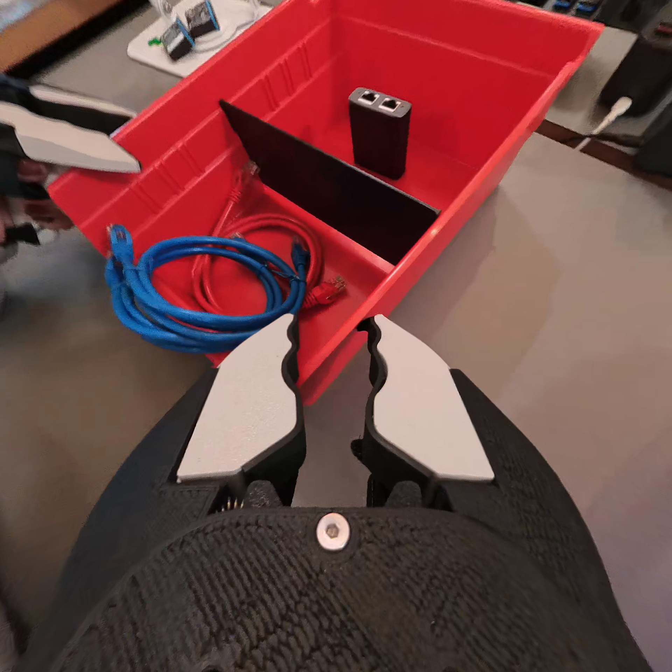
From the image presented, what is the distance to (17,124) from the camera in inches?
6.22

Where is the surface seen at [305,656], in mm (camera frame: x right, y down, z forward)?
(-4, 43, 37)

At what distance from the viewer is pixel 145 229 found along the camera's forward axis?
8.81 inches

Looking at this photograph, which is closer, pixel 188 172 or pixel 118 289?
pixel 118 289

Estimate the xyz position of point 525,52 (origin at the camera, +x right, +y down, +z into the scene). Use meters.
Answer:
(0.125, -0.187, 0.186)

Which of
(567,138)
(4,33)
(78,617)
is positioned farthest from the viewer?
(4,33)

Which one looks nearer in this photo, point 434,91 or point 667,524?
point 667,524

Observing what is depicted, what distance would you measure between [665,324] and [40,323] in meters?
0.526

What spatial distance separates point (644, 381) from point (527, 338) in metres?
0.075

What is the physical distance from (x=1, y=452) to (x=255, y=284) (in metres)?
0.249

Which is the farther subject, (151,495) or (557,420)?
(557,420)

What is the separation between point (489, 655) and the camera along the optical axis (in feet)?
0.123

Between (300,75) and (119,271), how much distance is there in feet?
0.759

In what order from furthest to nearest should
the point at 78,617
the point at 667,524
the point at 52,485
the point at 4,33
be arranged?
the point at 4,33, the point at 52,485, the point at 667,524, the point at 78,617

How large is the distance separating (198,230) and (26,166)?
0.347ft

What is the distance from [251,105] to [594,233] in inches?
11.97

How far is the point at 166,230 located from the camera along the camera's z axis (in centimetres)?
23.6

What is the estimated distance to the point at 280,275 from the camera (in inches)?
9.40

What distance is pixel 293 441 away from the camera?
0.071m

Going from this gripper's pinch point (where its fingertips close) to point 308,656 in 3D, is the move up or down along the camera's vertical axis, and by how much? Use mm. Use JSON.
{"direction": "down", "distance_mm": 51}

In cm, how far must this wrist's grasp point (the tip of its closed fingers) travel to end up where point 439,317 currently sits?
11.6

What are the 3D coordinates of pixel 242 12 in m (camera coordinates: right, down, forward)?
(-0.135, -0.466, 0.406)

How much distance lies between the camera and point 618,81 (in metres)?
0.256

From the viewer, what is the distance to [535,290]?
8.78 inches

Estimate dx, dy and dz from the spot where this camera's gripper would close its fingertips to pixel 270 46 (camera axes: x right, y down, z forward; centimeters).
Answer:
(-5.2, -22.2, 8.0)

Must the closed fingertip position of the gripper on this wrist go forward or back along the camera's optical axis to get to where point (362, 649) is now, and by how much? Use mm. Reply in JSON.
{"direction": "back", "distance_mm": 106}

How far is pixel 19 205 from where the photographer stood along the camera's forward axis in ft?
0.719
